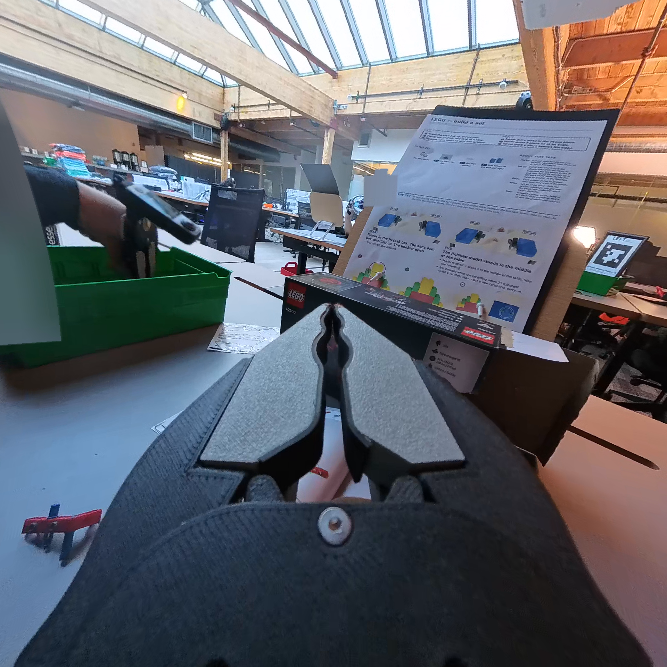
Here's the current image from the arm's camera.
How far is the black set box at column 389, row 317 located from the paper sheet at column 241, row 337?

29.4 cm.

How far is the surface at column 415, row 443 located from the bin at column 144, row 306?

44.9 cm.

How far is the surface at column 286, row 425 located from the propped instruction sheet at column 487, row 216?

47.0 cm.

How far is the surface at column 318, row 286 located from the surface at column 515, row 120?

46.8 cm.

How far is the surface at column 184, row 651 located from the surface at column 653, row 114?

738.3 cm.

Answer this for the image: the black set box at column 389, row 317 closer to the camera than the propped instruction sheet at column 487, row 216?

Yes.

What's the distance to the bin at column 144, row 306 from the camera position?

40.3 cm.

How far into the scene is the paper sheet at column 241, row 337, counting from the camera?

49.5 cm.

